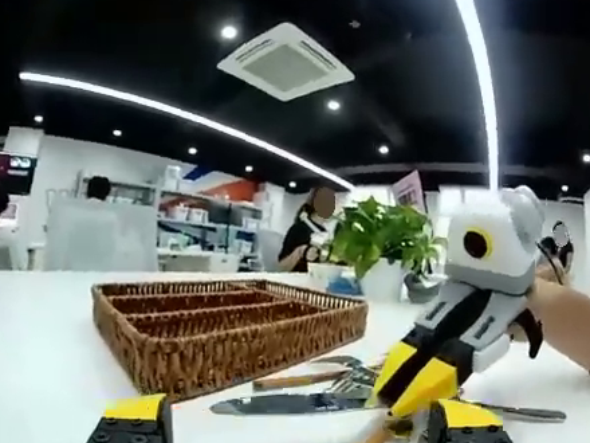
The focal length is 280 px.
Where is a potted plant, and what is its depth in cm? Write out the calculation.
Location: (385, 240)
Edge pixels: (347, 208), (410, 270)
Size in the image = √((410 − 347)² + (270 − 208)²) = 88 px
True size ≈ 27.0 cm
Depth = focal length × true size ÷ size in the image = 280 × 27.0 ÷ 88 = 85.9 cm
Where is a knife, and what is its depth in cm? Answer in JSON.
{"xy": [322, 402], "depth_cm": 20.8}
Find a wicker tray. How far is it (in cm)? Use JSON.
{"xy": [188, 338], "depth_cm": 19.2}
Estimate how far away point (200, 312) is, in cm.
29.2
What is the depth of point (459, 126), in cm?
289.6
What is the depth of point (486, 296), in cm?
19.8
